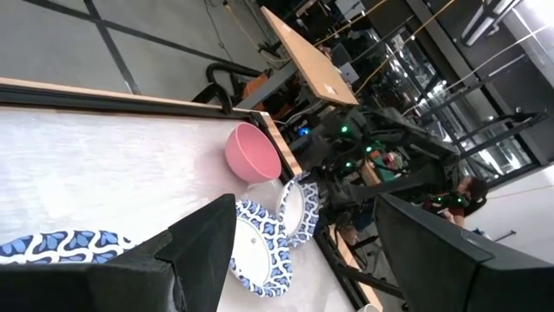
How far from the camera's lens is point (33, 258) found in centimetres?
26.3

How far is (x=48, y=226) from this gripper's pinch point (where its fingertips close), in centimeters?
34.6

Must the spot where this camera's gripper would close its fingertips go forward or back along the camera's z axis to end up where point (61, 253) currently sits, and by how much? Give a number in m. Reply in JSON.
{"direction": "forward", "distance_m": 0.174}

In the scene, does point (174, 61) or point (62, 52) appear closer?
point (62, 52)

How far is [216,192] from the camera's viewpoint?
58.0 centimetres

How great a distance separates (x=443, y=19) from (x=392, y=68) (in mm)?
941

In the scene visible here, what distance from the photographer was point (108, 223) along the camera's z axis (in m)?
0.370

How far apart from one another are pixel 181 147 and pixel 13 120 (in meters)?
0.261

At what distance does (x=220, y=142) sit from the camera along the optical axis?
2.279ft

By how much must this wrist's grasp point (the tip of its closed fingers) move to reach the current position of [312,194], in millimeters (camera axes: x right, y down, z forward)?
(76, 72, 614)

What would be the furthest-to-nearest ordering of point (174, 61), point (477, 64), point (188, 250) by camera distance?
point (477, 64) → point (174, 61) → point (188, 250)

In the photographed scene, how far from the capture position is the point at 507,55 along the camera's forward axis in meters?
3.884

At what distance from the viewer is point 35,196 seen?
12.61 inches

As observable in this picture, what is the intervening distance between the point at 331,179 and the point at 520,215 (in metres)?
5.483

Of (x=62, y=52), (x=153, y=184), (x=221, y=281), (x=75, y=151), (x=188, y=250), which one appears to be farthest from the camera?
(x=62, y=52)

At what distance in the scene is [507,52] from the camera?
152.70 inches

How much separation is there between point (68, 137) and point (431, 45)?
4874mm

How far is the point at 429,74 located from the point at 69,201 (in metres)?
4.895

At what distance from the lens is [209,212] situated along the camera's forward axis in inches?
3.41

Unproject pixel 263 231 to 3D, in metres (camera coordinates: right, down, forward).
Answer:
(-0.034, 0.155, 0.599)

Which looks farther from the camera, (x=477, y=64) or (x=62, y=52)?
(x=477, y=64)

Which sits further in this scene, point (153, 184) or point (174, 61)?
point (174, 61)

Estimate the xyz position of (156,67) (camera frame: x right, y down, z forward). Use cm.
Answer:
(-96.9, -72.3, 219.3)

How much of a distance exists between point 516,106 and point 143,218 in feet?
16.937

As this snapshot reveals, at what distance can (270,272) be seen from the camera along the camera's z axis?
0.551 metres

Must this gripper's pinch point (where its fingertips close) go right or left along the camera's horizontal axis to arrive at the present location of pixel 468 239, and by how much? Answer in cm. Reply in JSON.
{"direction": "right", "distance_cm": 3.7}

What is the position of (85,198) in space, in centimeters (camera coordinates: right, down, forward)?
(-25.5, 5.1, 36.4)
